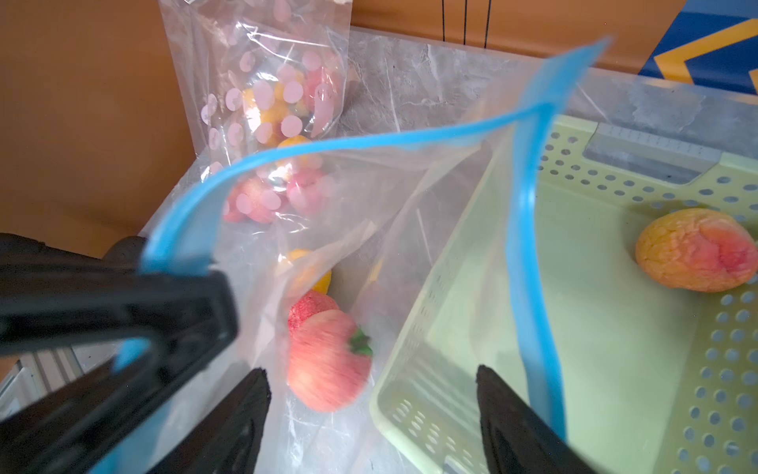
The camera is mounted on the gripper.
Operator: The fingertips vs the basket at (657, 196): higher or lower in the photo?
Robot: lower
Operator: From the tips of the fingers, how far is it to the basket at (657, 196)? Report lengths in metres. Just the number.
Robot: 0.313
